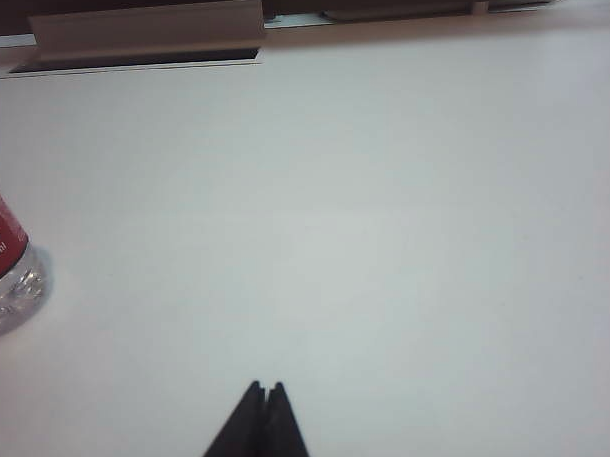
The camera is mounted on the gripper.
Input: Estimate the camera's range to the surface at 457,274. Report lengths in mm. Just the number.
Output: 272
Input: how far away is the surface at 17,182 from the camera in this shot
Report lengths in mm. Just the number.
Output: 416
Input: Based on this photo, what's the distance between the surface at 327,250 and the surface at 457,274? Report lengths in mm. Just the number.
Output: 83
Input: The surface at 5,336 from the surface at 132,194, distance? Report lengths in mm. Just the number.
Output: 146
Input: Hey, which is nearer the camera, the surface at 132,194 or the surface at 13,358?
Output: surface at 13,358
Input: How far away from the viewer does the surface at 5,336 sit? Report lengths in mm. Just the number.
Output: 270
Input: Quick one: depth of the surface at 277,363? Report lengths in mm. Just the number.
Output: 237
